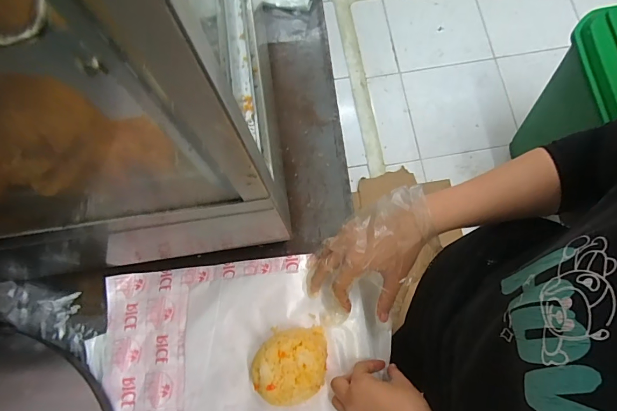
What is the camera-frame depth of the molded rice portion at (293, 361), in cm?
43.6
